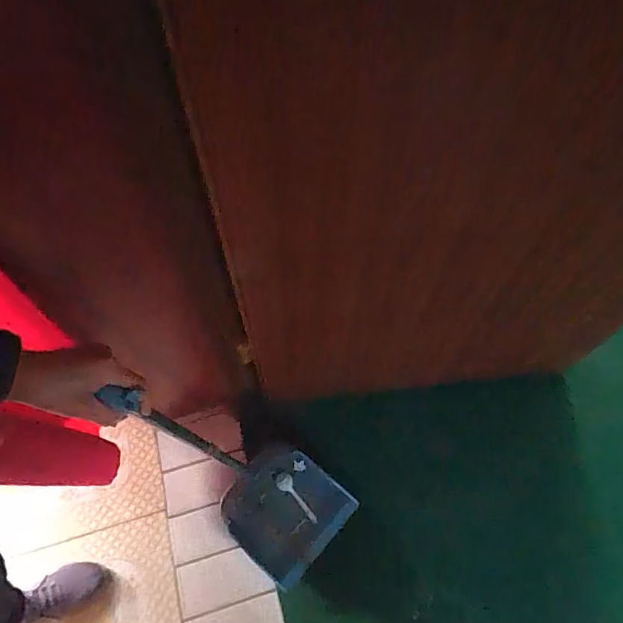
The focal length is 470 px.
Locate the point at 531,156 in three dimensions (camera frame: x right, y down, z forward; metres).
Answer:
(0.256, -0.180, 0.549)

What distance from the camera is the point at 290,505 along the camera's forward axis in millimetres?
1032

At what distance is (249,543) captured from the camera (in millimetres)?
1023

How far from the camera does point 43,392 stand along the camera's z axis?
0.42 metres

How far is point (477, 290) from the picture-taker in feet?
2.63

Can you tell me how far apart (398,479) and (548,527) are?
343 millimetres

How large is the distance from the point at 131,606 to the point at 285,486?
15.17 inches

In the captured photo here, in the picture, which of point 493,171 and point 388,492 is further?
point 388,492

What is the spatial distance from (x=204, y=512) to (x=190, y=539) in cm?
6.0

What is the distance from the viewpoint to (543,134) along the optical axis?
522mm

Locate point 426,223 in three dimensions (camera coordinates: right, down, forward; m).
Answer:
(0.156, -0.119, 0.642)

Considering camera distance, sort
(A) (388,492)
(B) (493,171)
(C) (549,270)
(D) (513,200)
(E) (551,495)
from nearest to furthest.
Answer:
1. (B) (493,171)
2. (D) (513,200)
3. (C) (549,270)
4. (E) (551,495)
5. (A) (388,492)

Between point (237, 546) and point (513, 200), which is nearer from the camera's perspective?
point (513, 200)

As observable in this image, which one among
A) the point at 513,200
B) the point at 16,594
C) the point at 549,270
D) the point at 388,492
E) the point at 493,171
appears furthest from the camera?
the point at 388,492

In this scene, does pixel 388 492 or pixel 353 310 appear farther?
pixel 388 492

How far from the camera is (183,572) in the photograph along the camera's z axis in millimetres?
1010

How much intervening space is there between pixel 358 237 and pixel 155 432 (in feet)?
2.53

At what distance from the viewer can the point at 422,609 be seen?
97.9 cm

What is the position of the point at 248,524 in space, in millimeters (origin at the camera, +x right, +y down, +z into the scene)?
(-138, 466, 1037)

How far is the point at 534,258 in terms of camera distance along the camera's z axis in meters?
0.75

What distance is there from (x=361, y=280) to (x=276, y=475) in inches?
21.03

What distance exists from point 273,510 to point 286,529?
47 mm

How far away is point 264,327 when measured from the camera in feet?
2.81
